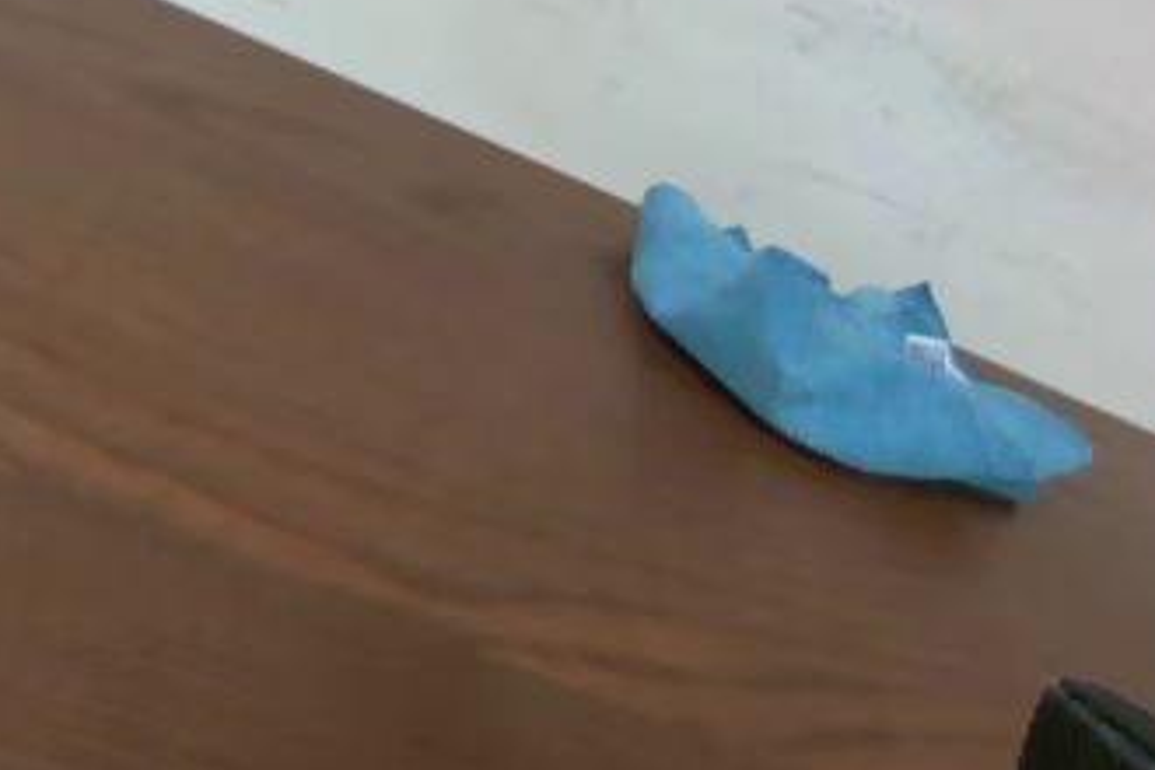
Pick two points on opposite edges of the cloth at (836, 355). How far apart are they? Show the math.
True size ≈ 21.4 cm
Endpoints: (633, 276), (1090, 454)
Apparent size = √((1090 − 633)² + (454 − 276)²) = 490 px
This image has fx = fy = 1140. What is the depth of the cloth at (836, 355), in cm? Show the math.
Depth = focal length × true size / apparent size = 1140 × 21.4 / 490 = 49.8 cm
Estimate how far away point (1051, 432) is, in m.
0.492
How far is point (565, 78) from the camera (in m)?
0.625
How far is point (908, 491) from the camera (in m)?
0.497
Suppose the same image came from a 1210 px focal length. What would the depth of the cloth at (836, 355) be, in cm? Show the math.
Depth = focal length × true size / apparent size = 1210 × 21.4 / 490 = 52.8 cm
